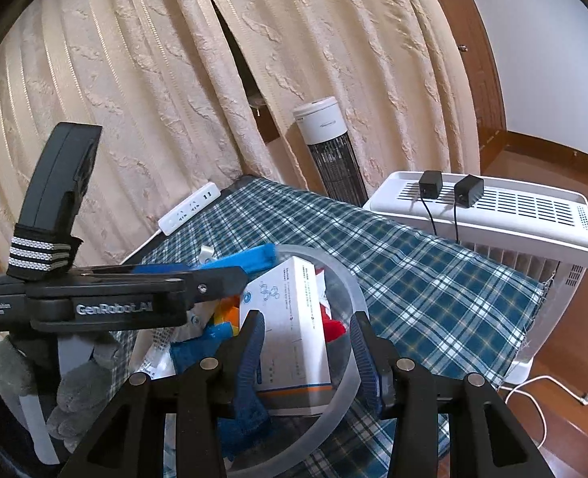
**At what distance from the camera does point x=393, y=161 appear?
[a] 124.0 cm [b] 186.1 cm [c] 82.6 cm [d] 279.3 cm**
c

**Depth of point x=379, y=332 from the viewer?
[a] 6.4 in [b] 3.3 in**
a

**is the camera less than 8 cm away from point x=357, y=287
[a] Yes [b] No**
b

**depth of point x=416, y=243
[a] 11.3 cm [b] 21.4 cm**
b

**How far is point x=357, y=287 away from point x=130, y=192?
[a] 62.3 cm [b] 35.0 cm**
a

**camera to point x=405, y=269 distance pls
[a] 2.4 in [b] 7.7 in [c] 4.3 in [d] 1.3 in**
b

